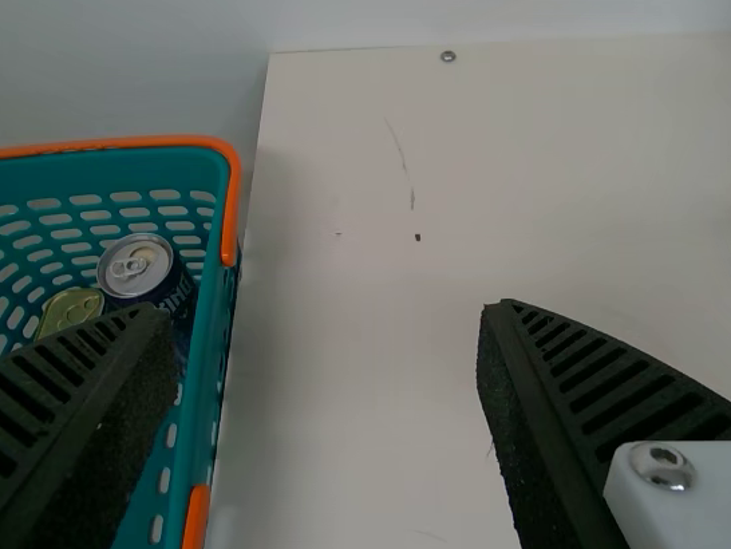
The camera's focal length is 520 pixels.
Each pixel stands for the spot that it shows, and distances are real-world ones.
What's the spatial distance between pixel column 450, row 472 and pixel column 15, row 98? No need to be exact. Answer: About 57 centimetres
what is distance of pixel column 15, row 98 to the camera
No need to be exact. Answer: About 54 centimetres
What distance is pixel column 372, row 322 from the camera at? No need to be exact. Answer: About 35 centimetres
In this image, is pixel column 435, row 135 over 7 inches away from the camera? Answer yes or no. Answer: Yes
